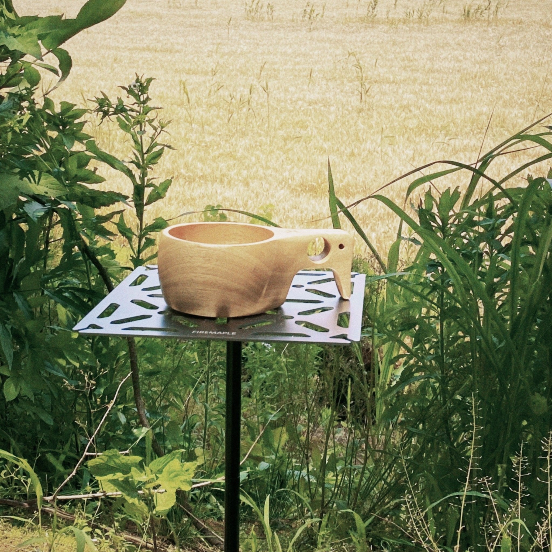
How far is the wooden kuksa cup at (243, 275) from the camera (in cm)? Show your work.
Endpoints: (157, 266), (351, 266)
Actual span ~ 14.2 cm
Apparent span = 351 - 157 = 194 px
Focal length ~ 1530 px
Depth = focal length * actual span / apparent span = 1530 * 14.2 / 194 = 112.0 cm
